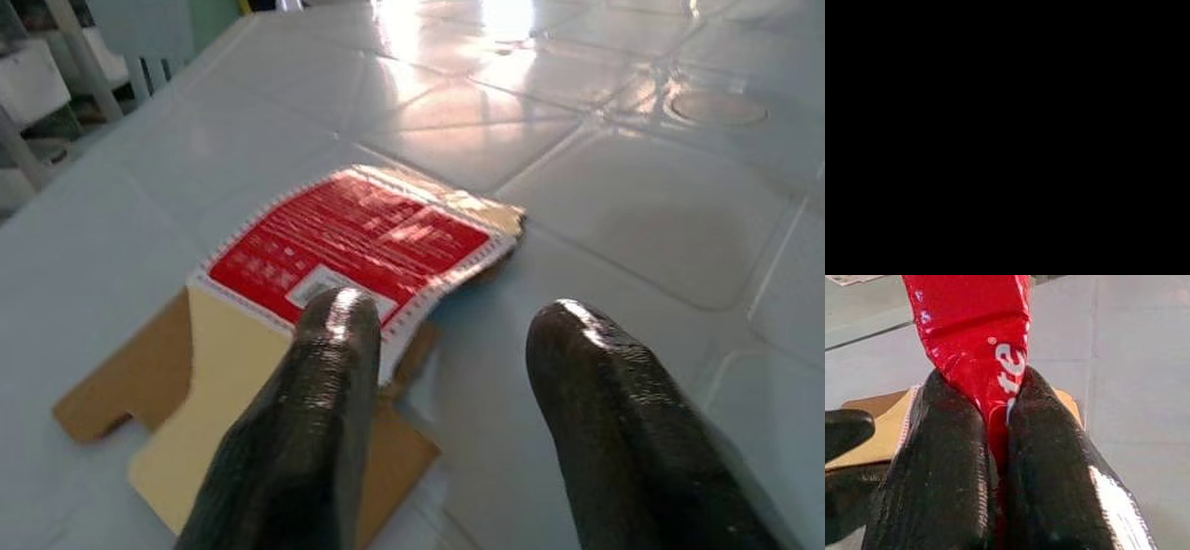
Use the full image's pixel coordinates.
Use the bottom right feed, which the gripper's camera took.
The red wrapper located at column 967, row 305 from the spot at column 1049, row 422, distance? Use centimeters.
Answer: It's about 3.0cm.
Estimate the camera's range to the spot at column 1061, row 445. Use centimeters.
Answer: Its depth is about 6.7cm.
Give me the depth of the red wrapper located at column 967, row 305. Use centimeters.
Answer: Estimated at 8.6cm.
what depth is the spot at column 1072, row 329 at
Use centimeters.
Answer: It's about 44.6cm away.
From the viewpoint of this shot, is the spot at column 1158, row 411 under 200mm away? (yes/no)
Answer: no
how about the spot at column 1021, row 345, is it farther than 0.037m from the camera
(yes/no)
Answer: yes
